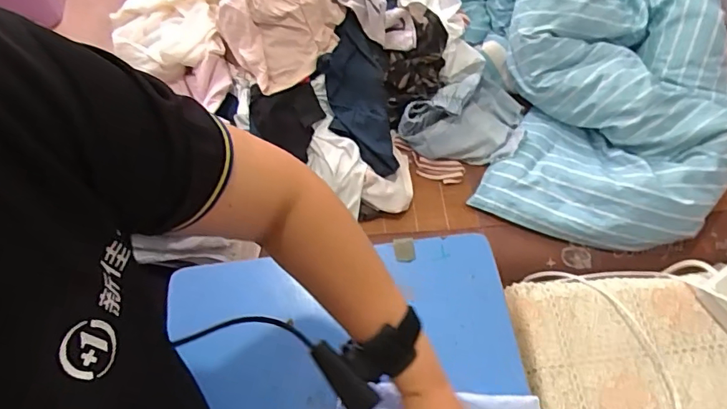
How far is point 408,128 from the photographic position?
1038mm

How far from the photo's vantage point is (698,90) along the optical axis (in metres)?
1.021

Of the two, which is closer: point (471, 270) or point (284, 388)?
point (284, 388)

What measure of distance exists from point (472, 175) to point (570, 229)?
8.96 inches

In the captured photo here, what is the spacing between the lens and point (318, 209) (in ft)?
1.185

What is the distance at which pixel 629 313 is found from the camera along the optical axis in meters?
0.614

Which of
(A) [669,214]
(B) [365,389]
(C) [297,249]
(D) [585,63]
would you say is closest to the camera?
(C) [297,249]

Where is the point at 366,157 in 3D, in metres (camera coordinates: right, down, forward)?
(0.006, -0.094, 0.995)

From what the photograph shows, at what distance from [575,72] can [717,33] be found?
0.291m

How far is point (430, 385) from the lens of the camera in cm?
38.8

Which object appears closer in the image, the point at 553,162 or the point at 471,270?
the point at 471,270

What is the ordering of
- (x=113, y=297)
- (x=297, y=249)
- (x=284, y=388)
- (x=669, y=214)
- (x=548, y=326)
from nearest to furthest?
(x=113, y=297) < (x=297, y=249) < (x=284, y=388) < (x=548, y=326) < (x=669, y=214)

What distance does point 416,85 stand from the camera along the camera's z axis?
3.454ft

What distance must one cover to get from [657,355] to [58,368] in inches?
24.48

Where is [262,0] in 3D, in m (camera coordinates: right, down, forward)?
(-0.204, -0.411, 1.002)

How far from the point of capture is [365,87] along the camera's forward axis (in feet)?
3.513

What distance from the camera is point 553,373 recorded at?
0.579 metres

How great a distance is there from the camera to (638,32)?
3.639 feet

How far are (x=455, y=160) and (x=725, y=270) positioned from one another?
1.821 ft

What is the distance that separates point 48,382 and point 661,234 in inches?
40.20

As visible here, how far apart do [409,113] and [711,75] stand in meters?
0.627

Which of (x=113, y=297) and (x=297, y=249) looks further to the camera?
(x=297, y=249)

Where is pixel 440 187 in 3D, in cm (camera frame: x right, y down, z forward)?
(16.6, -3.7, 107.0)
